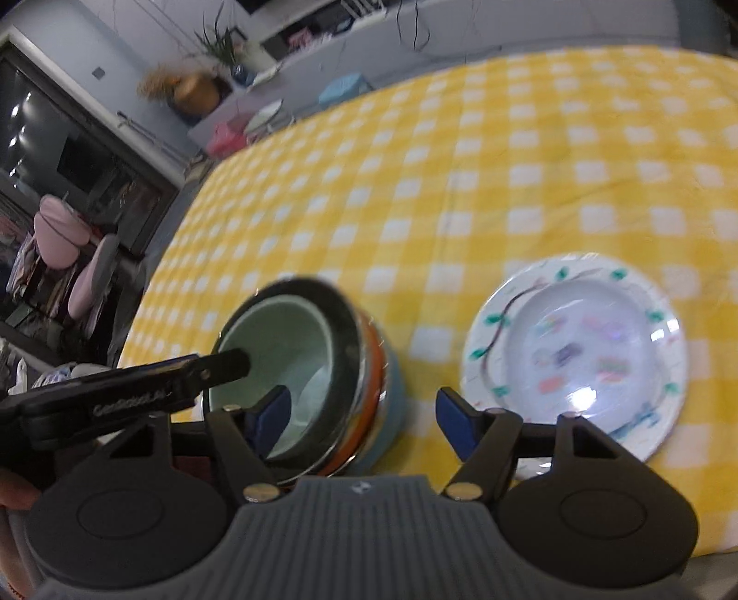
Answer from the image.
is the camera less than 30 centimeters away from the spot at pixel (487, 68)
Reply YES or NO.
NO
